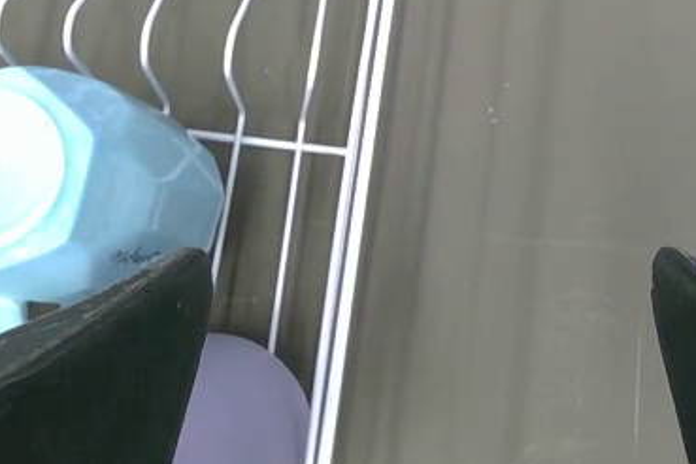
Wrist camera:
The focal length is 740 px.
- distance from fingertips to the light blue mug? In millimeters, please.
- About 130 mm straight-line.
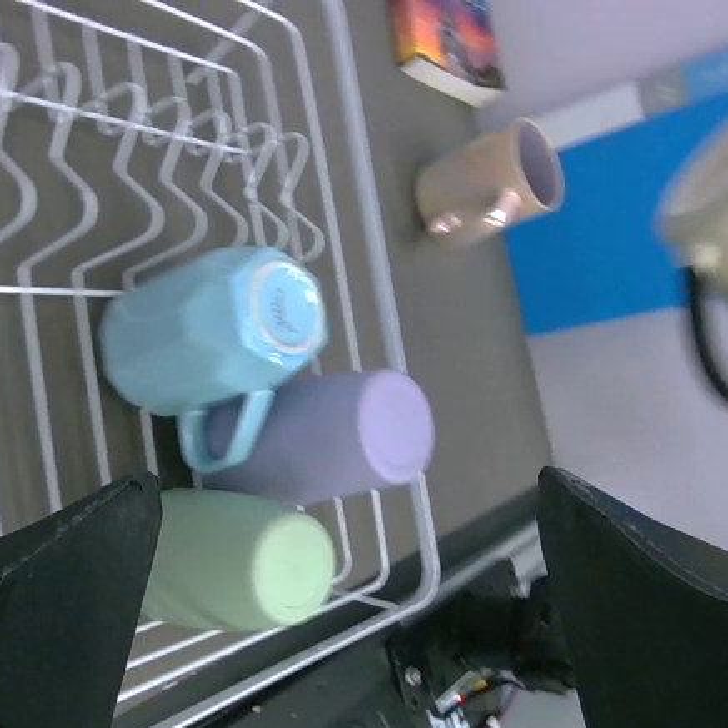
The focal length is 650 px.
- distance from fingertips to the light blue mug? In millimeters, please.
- About 174 mm straight-line.
